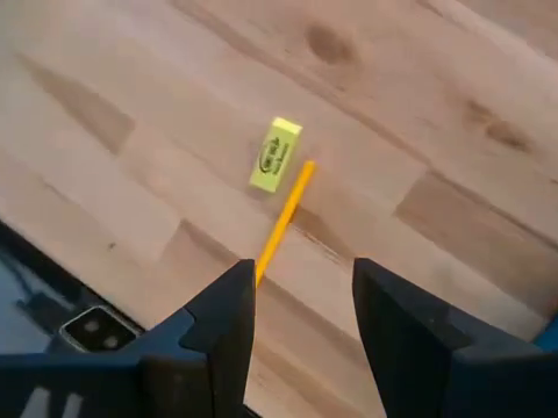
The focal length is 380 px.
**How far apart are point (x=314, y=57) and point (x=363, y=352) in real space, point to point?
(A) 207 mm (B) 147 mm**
(A) 207 mm

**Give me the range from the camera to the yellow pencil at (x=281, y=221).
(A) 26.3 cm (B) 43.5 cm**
(A) 26.3 cm

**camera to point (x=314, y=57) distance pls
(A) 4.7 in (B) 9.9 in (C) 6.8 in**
(B) 9.9 in

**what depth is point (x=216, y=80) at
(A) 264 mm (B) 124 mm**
(A) 264 mm

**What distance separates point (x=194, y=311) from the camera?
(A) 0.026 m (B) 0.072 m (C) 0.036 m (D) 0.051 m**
(B) 0.072 m

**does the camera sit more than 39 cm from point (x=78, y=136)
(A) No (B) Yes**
(A) No

